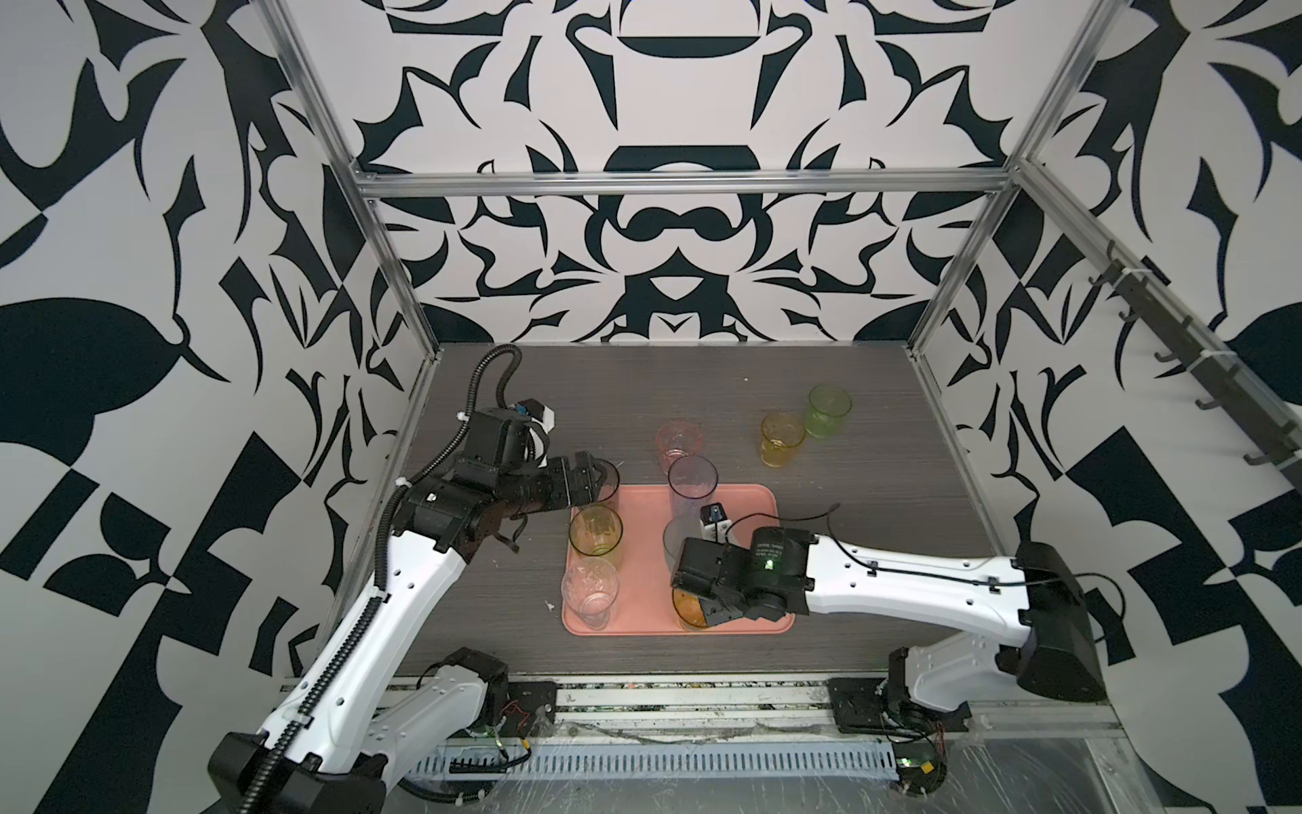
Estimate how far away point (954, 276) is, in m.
1.113
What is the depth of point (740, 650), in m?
0.816
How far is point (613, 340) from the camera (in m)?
1.283
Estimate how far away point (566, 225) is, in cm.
104.4
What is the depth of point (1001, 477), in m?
0.990
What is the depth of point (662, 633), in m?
0.819
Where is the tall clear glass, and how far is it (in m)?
(591, 593), 0.848 m
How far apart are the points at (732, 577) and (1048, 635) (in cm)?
27.2
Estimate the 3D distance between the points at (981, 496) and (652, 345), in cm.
78.5
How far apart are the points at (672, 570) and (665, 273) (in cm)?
74.4
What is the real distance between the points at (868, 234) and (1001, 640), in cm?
85.0
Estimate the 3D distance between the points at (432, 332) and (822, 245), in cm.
92.6
